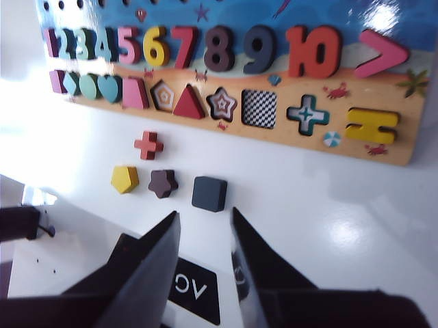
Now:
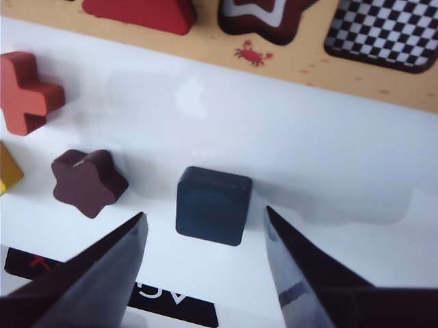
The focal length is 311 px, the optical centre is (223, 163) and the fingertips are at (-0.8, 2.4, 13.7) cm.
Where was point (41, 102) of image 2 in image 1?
[154, 146]
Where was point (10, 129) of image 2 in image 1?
[141, 157]
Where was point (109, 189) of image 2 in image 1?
[169, 183]
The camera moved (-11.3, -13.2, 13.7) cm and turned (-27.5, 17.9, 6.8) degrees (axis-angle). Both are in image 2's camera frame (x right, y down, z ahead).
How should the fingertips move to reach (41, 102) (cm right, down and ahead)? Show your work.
In image 1: (154, 146)
Lens distortion: small
Without the rotation = (154, 146) rotated by (27.5, -17.9, -6.8) degrees = (3, -19)
Parallax in y = -19 - 102 = -121 px
Pixels from centre = -19 - 163 = -182 px
Depth = (focal length * move down - pixels from centre * move ahead) / parallax = (311 * (-13.2) - (-182) * 13.7) / (-121) = (-4105.2 - (-2493.4)) / (-121) = -1611.8 / (-121) = 13.3 cm
Right of the camera = (x - centre x) * depth / focal length = (41 - 223) * 13.3 / 311 = -7.8 cm
Down from the camera = (y - centre y) * depth / focal length = (102 - 163) * 13.3 / 311 = -2.6 cm
Offset = (right, down, depth) - fingertips = (-7.8, -2.6, 13.3) - (-0.8, 2.4, 13.7) = (-7.0, -5.0, -0.4) cm
Between the fingers? no
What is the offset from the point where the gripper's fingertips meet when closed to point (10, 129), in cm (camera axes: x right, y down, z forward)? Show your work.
In image 1: (141, 157)
Lens distortion: small
Without the rotation = (141, 157) rotated by (27.5, -17.9, -6.8) degrees = (-11, -2)
Parallax in y = -2 - 129 = -131 px
Pixels from centre = -2 - 163 = -165 px
Depth = (focal length * move down - pixels from centre * move ahead) / parallax = (311 * (-13.2) - (-165) * 13.7) / (-131) = (-4105.2 - (-2260.5)) / (-131) = -1844.7 / (-131) = 14.1 cm
Right of the camera = (x - centre x) * depth / focal length = (10 - 223) * 14.1 / 311 = -9.7 cm
Down from the camera = (y - centre y) * depth / focal length = (129 - 163) * 14.1 / 311 = -1.5 cm
Offset = (right, down, depth) - fingertips = (-9.7, -1.5, 14.1) - (-0.8, 2.4, 13.7) = (-8.9, -3.9, 0.4) cm
Between the fingers? no
